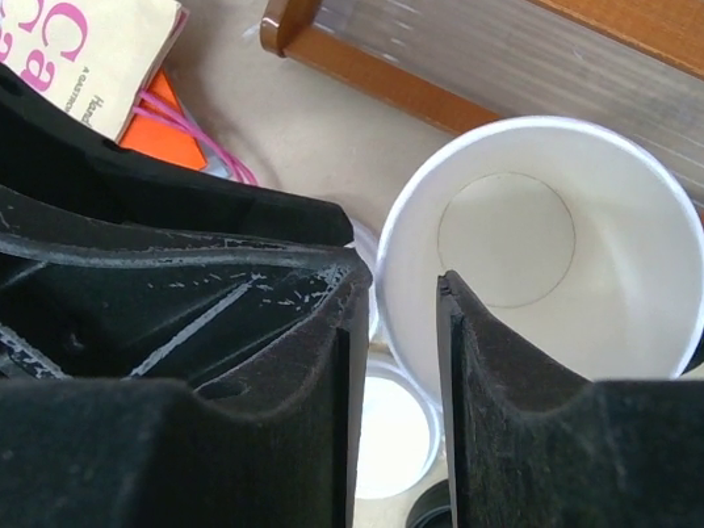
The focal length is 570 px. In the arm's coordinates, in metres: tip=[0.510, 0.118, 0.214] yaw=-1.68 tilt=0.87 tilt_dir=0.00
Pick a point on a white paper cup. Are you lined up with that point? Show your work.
White paper cup: at (541, 206)
Going straight down, the gripper lands at: (407, 274)
Gap right in the picture ≈ 0.042 m
Gap up in the picture ≈ 0.018 m
Picture right, in the arm's axes = (cos(yaw), sin(yaw)) = (cos(-1.68), sin(-1.68)) = (-0.109, -0.994)
Picture up, in the arm's axes = (-sin(yaw), cos(yaw)) = (0.994, -0.109)
Move = gap right × picture right + gap up × picture up = 0.042 × (-0.109, -0.994) + 0.018 × (0.994, -0.109) = (0.013, -0.044) m
Target = tip + move = (0.510, 0.118) + (0.013, -0.044) = (0.523, 0.074) m
Distance to move = √(0.013² + (-0.044)²) = 0.046 m
Lined up (within 0.02 m)? 0.046 ≥ 0.02, so no
